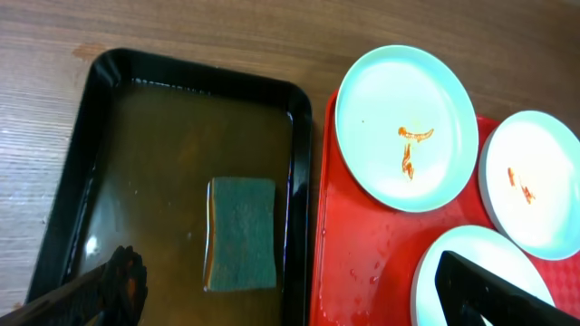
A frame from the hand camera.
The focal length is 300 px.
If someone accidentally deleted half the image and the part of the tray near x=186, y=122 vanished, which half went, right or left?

Left.

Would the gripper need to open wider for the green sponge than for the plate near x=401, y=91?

No.

